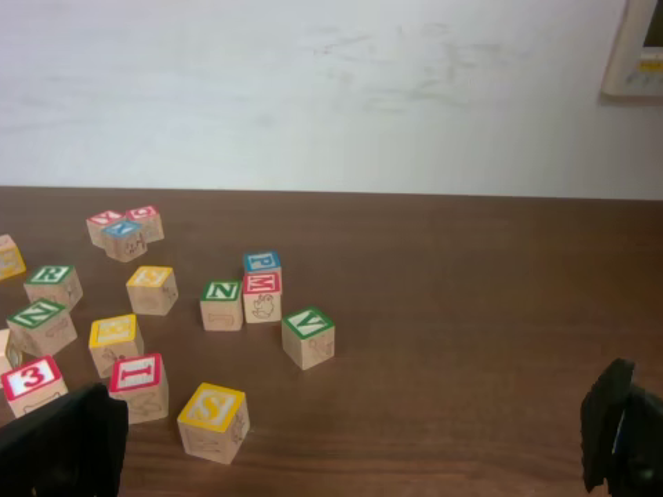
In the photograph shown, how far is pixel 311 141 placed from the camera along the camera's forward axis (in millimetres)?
593

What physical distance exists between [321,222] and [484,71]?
273 millimetres

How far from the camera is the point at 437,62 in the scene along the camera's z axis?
1.779 ft

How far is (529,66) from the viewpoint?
54.3 centimetres

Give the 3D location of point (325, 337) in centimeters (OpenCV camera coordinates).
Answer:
(-0.4, 6.6, 33.1)

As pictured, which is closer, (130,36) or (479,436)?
(479,436)

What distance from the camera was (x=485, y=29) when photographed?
1.717ft

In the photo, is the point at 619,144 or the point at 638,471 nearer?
the point at 638,471

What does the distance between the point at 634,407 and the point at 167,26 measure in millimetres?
587

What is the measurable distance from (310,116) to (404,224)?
0.184m

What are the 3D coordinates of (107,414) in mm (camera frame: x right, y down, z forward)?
(-44, 32, 87)

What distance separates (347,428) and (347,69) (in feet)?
1.388

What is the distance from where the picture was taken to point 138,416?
288mm

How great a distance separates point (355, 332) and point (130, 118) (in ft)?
1.387

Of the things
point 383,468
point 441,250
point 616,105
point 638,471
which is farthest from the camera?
point 616,105

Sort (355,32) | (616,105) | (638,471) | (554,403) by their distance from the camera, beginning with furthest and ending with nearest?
(616,105) > (355,32) > (554,403) > (638,471)

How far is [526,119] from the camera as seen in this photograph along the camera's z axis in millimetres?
574

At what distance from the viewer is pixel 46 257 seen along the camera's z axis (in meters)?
0.466

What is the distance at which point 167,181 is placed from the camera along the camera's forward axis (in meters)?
0.624

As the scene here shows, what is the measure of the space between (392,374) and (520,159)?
402 millimetres

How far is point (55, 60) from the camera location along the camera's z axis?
0.544m

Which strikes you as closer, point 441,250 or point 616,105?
point 441,250

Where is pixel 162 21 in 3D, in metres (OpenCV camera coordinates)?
(-0.198, -0.267, 0.522)
